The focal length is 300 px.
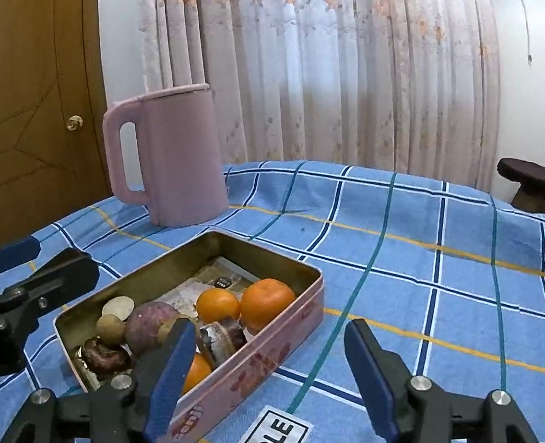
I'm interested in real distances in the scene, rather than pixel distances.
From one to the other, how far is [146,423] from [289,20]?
1277 mm

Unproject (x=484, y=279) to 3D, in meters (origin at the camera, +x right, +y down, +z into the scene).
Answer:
(0.244, 0.060, 0.269)

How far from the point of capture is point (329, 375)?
0.194m

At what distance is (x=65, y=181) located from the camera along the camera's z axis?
2.949ft

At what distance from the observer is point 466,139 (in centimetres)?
164.7

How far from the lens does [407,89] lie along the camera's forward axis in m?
1.299

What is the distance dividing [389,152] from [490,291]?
121.7cm

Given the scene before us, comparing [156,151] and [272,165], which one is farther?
[272,165]

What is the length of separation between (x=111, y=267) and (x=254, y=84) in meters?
0.925

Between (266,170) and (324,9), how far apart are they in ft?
3.281

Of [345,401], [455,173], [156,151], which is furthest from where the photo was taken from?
[455,173]

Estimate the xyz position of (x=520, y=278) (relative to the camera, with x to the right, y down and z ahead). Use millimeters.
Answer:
(300, 60, 255)

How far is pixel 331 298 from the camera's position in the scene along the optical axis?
0.272 m

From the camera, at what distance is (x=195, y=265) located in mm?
317

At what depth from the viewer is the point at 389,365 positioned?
0.081 m

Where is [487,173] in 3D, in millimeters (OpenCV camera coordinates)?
(1714, -424, 1876)

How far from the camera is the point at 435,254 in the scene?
1.060 feet

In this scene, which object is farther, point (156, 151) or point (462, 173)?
point (462, 173)

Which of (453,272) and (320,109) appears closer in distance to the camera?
(453,272)

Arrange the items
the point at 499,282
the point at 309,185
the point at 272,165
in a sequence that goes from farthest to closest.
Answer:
the point at 272,165 → the point at 309,185 → the point at 499,282

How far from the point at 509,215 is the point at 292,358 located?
32.8cm

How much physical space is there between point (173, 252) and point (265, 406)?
17.7 centimetres

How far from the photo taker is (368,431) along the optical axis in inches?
5.78
